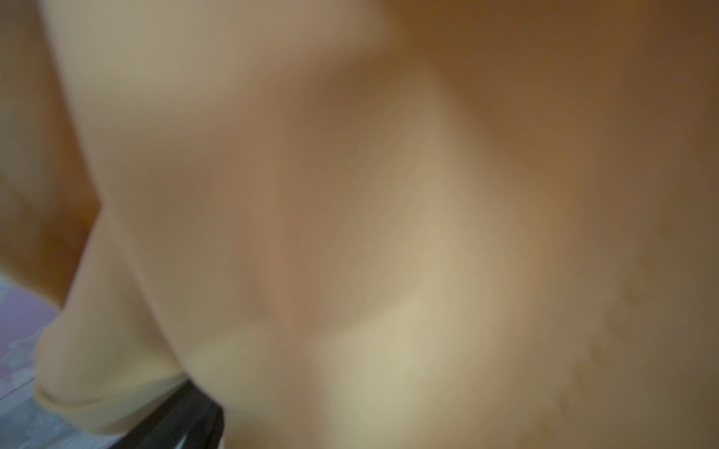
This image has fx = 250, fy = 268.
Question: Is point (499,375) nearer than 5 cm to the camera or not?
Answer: nope

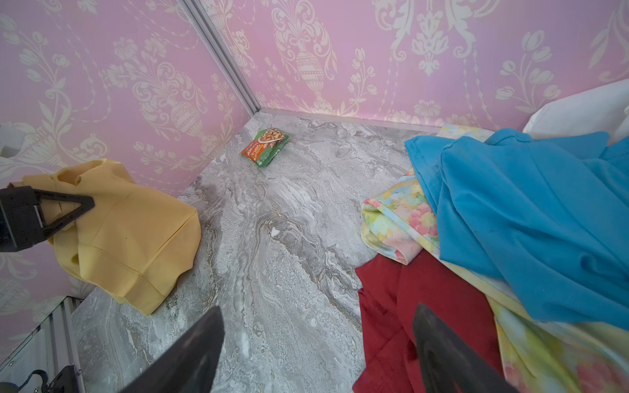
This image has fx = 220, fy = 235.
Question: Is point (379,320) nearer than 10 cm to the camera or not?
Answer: nope

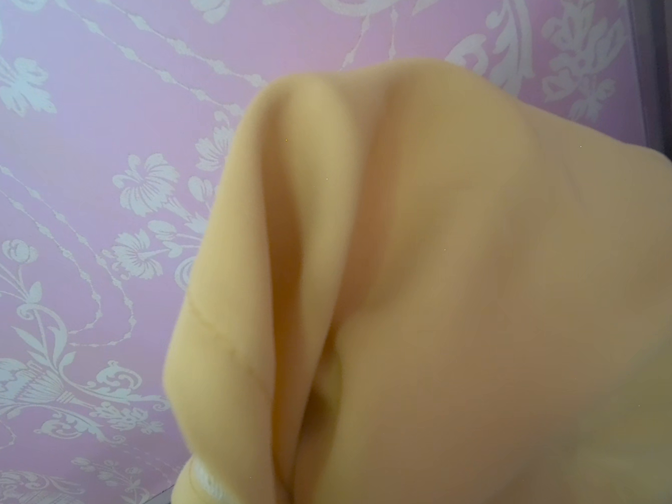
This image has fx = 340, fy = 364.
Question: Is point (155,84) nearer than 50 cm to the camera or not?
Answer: yep

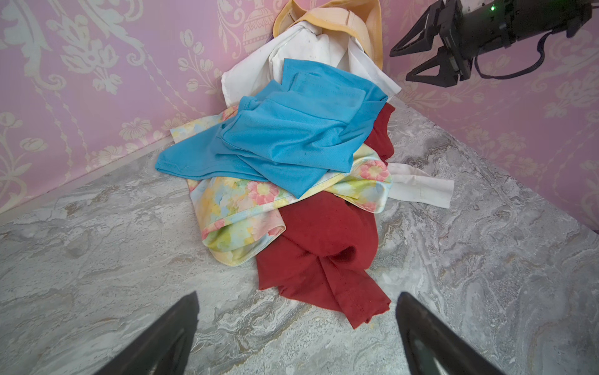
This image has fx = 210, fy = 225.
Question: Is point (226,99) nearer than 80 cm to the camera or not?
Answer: yep

